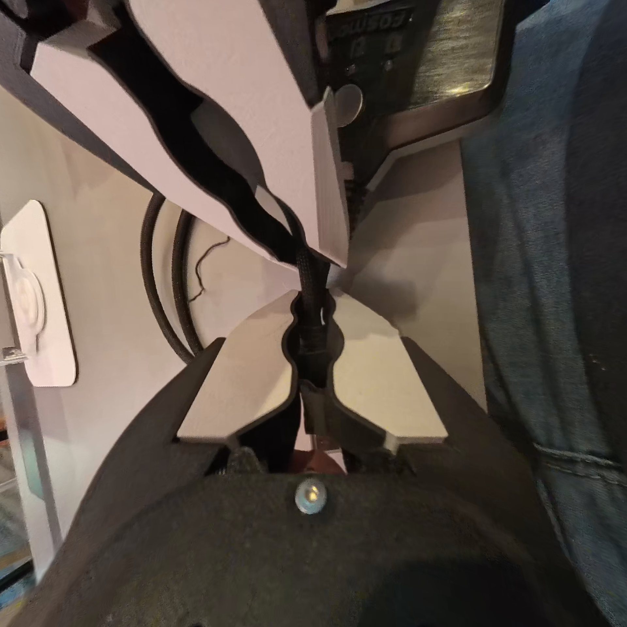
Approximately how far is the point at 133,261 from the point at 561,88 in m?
0.302

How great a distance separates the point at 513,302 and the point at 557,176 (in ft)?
0.195

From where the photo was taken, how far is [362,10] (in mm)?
101

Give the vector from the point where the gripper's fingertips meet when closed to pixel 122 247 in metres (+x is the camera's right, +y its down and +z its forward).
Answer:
(-0.174, -0.050, 0.097)

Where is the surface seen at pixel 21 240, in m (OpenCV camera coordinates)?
(-0.378, -0.095, 0.341)

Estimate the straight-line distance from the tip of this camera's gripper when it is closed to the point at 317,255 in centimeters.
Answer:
4.1

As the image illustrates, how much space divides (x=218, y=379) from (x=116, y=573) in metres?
0.042

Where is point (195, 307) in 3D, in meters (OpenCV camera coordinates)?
(-0.090, -0.005, 0.202)

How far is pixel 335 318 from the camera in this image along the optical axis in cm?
10.2

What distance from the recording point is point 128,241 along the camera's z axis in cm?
23.4

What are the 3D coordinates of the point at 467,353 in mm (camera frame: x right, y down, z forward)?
(69, 18, 118)

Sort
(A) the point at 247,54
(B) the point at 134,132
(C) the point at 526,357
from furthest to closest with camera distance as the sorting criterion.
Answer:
(C) the point at 526,357
(B) the point at 134,132
(A) the point at 247,54

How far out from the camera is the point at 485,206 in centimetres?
14.0

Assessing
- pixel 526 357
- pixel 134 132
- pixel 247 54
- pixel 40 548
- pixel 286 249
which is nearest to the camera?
pixel 247 54

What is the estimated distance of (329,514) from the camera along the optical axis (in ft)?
0.153

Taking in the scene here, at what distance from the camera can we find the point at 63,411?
13.65 inches

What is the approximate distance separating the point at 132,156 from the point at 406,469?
4.65 inches

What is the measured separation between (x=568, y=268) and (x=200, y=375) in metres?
0.159

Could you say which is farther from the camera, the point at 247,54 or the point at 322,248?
the point at 322,248

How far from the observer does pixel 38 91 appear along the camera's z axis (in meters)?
0.073

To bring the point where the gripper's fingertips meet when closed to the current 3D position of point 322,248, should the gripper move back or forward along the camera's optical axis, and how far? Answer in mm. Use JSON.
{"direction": "back", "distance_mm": 46}

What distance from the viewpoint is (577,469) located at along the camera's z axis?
0.126m

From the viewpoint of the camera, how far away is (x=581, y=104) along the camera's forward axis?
0.376 ft

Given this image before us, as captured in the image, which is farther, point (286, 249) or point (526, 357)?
point (526, 357)

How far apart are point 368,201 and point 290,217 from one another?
0.043 m

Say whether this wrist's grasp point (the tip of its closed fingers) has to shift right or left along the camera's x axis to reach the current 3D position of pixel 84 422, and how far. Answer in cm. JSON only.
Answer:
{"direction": "left", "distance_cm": 27.9}

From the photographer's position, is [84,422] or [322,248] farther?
[84,422]
